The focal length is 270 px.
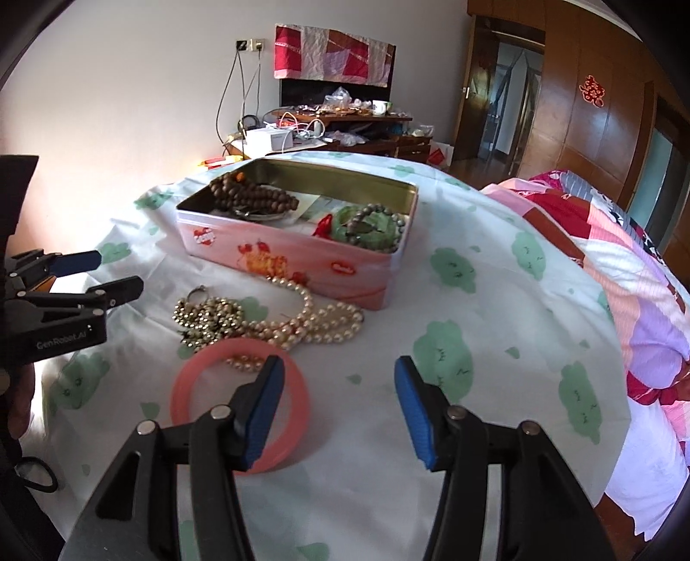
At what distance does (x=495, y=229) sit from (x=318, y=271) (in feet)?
0.783

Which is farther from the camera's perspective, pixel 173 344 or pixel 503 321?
pixel 503 321

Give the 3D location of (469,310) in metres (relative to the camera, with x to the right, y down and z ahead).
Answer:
(0.104, 0.013, 0.189)

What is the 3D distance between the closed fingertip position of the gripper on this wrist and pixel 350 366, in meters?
0.027

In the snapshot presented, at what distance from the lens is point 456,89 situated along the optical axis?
2.051 m

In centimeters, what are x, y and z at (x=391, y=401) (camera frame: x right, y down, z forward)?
(3.1, 6.0, 13.8)

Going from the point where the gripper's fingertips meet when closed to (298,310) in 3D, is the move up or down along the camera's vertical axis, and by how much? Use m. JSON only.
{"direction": "up", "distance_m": 0.025}

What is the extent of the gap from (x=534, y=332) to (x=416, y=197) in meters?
0.161

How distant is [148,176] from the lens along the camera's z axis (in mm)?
1099

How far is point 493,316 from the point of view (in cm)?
18.5

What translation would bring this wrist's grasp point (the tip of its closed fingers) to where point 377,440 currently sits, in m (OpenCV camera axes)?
(0.020, 0.039, -0.008)

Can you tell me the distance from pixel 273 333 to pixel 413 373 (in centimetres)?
9.3

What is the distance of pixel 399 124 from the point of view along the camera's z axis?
1545 millimetres

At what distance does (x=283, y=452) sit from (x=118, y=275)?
21.4 centimetres

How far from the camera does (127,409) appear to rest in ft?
0.359

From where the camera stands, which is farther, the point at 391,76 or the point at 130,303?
the point at 391,76

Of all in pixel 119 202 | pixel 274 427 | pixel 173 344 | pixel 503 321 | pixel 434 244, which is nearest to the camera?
pixel 274 427

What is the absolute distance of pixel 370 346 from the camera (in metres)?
0.166

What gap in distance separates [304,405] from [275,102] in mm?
1712

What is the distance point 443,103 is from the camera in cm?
209.7

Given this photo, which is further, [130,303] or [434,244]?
[434,244]

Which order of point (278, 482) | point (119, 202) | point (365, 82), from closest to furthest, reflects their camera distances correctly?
1. point (278, 482)
2. point (119, 202)
3. point (365, 82)

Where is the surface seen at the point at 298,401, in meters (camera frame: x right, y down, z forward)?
(-0.020, 0.056, 0.129)

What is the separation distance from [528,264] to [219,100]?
5.219 ft

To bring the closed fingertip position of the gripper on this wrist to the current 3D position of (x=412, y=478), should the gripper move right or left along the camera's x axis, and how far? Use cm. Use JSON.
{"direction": "right", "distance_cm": 3.7}

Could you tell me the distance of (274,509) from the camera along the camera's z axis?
0.295ft

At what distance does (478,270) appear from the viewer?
8.94 inches
